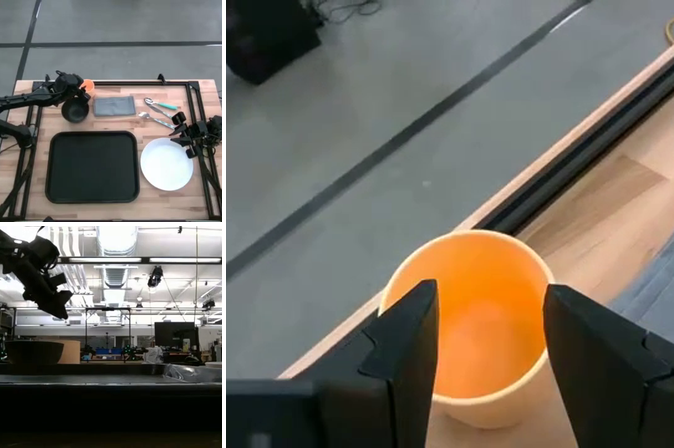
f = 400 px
Which way is the black frame rail at pixel (638, 101) from the gripper, left or right?
(A) right
(B) left
(A) right
How far forward until the jaws are level with the black frame rail at pixel (638, 101)?
(A) 28.6 cm
(B) 6.1 cm
(C) 13.2 cm
(D) 2.8 cm
(A) 28.6 cm
Does the orange cup at pixel (470, 325) lie closer than 40 cm to the tips of the claw?
(A) No
(B) Yes
(B) Yes
